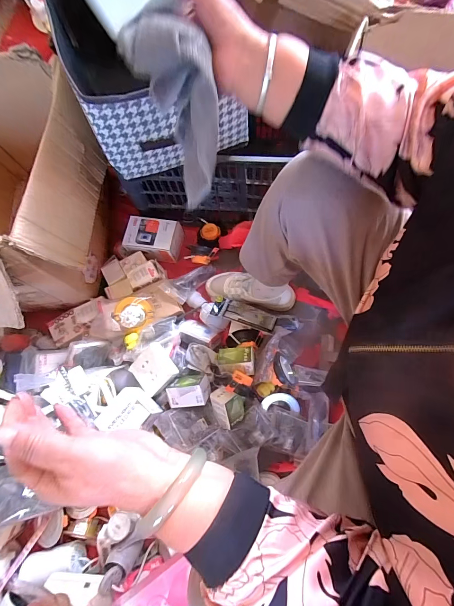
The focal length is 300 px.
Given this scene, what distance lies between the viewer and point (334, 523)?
0.250m

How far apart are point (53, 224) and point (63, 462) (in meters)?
0.541

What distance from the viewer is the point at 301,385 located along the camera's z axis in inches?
28.10

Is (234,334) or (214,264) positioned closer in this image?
(234,334)

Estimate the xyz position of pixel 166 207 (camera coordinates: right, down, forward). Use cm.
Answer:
(-17.1, -27.4, 89.9)

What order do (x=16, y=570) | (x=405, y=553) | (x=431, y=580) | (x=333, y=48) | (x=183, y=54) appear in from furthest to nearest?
(x=333, y=48) > (x=16, y=570) > (x=183, y=54) > (x=405, y=553) > (x=431, y=580)

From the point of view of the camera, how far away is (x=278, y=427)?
0.706 m

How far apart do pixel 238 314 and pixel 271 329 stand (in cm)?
9.2

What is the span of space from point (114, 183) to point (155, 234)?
0.766ft

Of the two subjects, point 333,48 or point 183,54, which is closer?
point 183,54

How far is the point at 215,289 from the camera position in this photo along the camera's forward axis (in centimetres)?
83.5

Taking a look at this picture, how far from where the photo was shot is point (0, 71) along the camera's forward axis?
757 mm

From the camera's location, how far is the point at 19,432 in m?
0.218

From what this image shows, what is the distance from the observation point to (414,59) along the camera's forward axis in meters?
0.720

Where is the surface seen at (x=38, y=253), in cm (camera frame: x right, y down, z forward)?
(-35.3, -9.1, 59.2)

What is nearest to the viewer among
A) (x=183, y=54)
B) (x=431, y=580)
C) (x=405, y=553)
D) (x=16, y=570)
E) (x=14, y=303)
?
(x=431, y=580)

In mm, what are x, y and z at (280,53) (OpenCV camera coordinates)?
(55, -249, 308)

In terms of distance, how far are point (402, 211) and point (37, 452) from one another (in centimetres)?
46.0

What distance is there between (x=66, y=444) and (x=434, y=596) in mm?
253

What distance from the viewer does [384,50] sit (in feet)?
2.315

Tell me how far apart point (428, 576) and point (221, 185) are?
2.567 feet

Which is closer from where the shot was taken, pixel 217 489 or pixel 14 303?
pixel 217 489

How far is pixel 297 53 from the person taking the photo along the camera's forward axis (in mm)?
312
